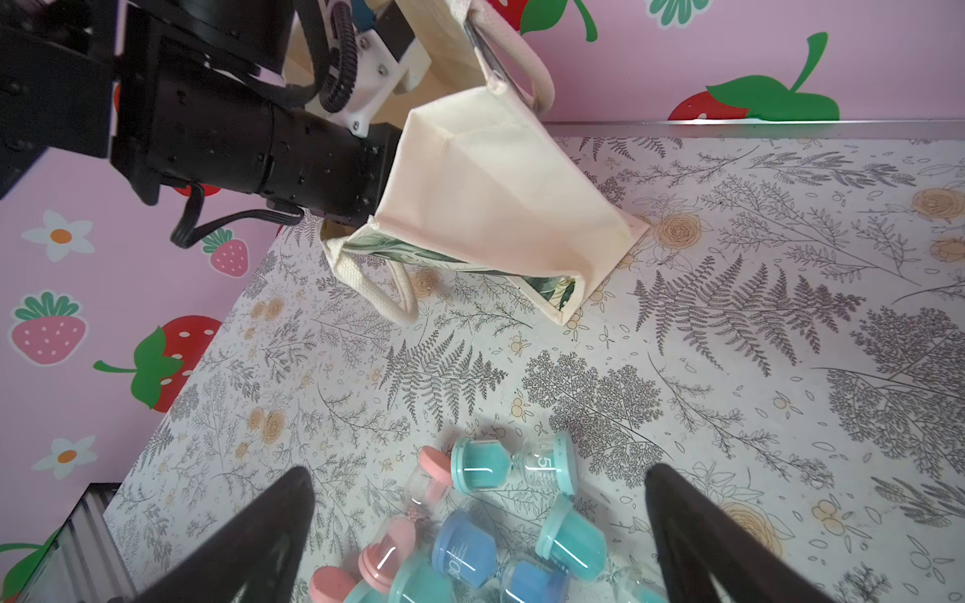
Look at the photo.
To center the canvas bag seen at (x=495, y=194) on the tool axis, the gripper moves 0.4 in to the right and 1.8 in up.
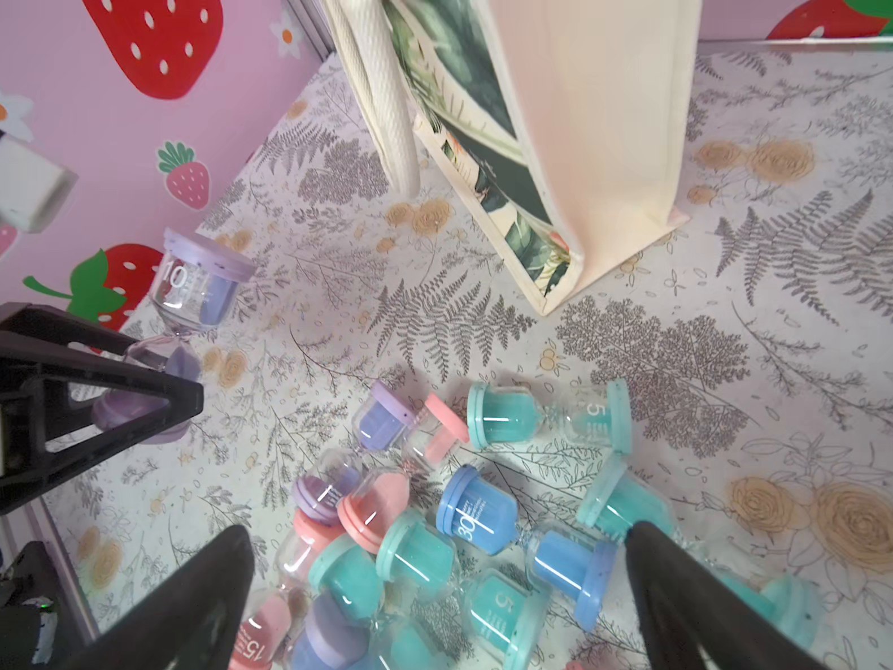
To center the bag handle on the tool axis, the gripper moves 1.1 in to the left and 3.6 in up.
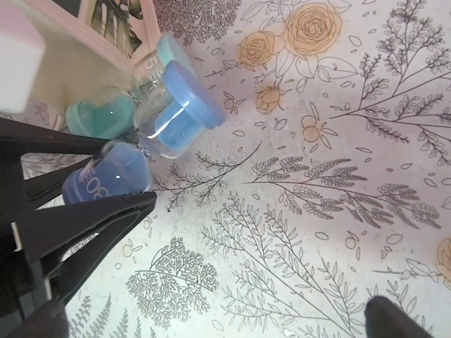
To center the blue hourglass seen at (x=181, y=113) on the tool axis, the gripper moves 0.9 in to the left and 0.7 in up.
